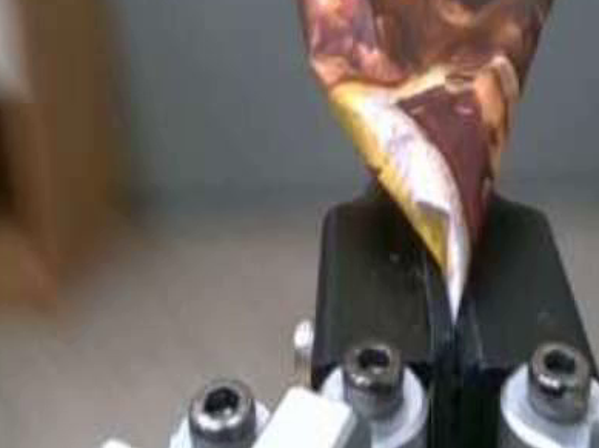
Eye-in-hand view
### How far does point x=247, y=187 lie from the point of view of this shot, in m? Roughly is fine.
around 1.4 m

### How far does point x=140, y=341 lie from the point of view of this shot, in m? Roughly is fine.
around 1.1 m

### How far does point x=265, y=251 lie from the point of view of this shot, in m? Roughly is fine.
around 1.3 m

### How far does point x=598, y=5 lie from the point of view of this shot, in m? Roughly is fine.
around 1.2 m

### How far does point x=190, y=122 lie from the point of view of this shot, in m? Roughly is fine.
around 1.3 m

